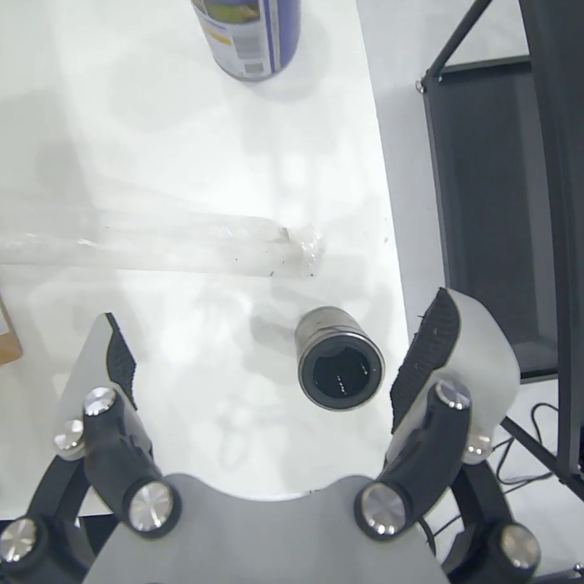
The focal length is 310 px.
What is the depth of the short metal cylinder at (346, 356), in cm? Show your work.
Physical span ≈ 4.9 cm
Opposite edges: (297, 361), (381, 354)
Span in pixels = sqrt((381 - 297)^2 + (361 - 354)^2) = 84 px
Depth = focal length * physical span / span in pixels = 310 * 4.9 / 84 = 18.1 cm
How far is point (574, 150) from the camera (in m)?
0.384
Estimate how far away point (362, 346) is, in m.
0.175
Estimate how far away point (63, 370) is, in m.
0.268
